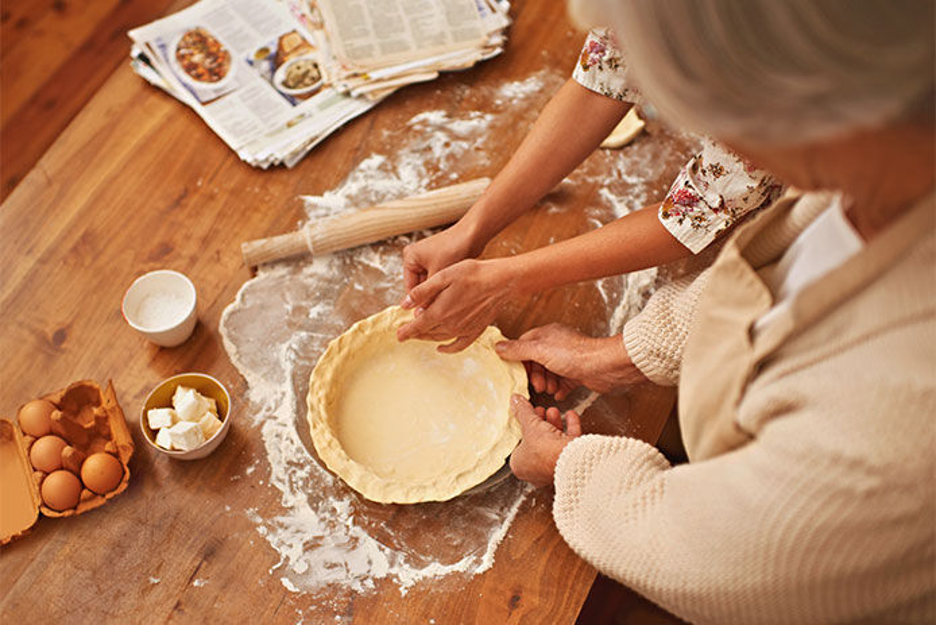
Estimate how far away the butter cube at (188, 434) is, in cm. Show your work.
Edges: (168, 435), (204, 435)
Real span ~ 5.8 cm
Span in pixels = 204 - 168 = 36 px
Focal length ~ 720 px
Distance = focal length * real span / span in pixels = 720 * 5.8 / 36 = 116.0 cm
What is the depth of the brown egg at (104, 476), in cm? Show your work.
Edges: (79, 474), (124, 473)
Real span ~ 7.3 cm
Span in pixels = sqrt((124 - 79)**2 + (474 - 473)**2) = 45 px
Distance = focal length * real span / span in pixels = 720 * 7.3 / 45 = 116.8 cm
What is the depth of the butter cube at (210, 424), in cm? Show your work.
Edges: (204, 438), (221, 421)
Real span ~ 4.1 cm
Span in pixels = sqrt((221 - 204)**2 + (438 - 421)**2) = 24 px
Distance = focal length * real span / span in pixels = 720 * 4.1 / 24 = 123.0 cm
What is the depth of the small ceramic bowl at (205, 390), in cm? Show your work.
Edges: (140, 416), (231, 416)
Real span ~ 15.6 cm
Span in pixels = 231 - 140 = 91 px
Distance = focal length * real span / span in pixels = 720 * 15.6 / 91 = 123.4 cm
